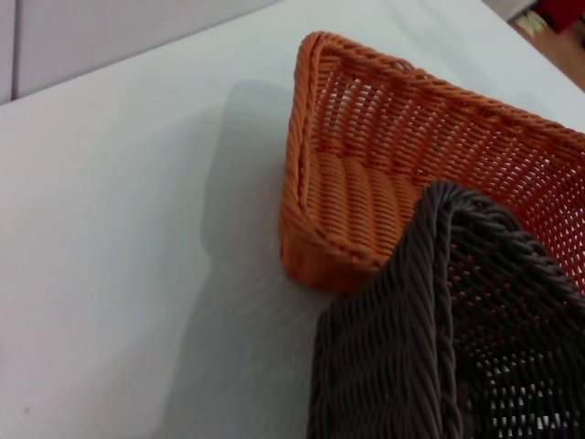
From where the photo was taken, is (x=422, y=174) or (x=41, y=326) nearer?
(x=41, y=326)

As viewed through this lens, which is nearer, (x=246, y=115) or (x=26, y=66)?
(x=26, y=66)

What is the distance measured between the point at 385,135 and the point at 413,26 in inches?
11.10

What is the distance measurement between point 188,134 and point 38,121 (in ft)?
0.363

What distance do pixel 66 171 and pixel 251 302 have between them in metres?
0.162

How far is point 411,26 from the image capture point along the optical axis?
70.7 cm

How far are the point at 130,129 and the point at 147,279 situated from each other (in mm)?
131

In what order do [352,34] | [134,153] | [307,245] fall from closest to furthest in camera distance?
[307,245] < [134,153] < [352,34]

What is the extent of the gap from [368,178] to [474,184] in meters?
0.114

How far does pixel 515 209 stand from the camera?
54.7 centimetres

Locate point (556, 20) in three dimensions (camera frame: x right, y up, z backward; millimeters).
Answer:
(1077, 805, -2244)

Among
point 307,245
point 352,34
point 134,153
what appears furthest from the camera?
point 352,34

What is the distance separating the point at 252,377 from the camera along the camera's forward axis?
36.8 cm

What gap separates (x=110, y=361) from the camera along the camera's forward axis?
0.340m

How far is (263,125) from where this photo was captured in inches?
19.48

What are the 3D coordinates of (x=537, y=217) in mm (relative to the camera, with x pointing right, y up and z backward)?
(240, 5, -539)

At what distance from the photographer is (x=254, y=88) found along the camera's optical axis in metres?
0.516

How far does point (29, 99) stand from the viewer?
42.0 centimetres

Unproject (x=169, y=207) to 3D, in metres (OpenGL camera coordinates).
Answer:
(-0.087, 0.011, -0.413)

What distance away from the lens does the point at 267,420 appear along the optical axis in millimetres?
356

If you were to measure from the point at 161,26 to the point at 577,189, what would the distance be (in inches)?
15.56

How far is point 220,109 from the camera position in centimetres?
48.5

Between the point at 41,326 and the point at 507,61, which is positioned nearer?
the point at 41,326
